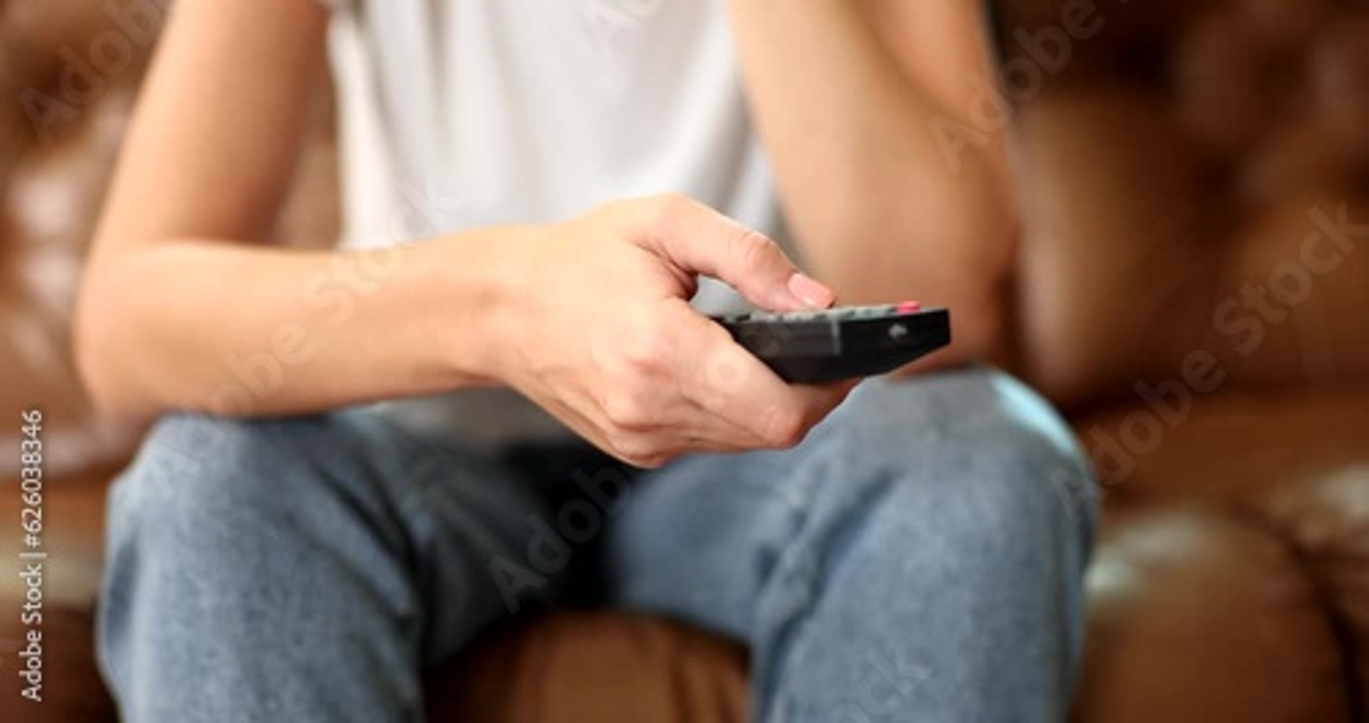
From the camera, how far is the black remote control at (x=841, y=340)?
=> I'd say 80.9 centimetres.
